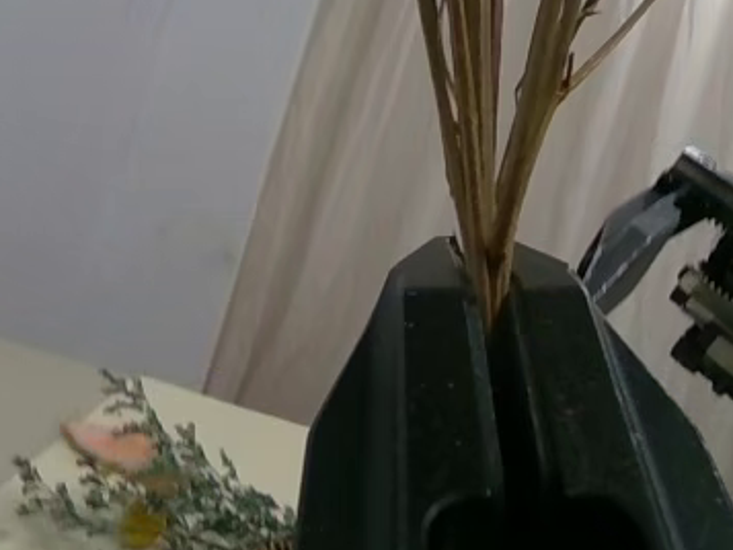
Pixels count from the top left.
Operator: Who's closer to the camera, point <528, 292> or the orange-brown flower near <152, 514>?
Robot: Point <528, 292>
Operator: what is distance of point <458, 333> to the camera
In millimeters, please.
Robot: Around 71 mm
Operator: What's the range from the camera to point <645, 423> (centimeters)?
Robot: Around 6.6 cm
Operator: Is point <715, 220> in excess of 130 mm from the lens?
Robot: Yes
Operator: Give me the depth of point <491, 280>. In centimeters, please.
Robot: Around 8.0 cm
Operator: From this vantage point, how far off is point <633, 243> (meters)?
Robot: Around 0.189 m
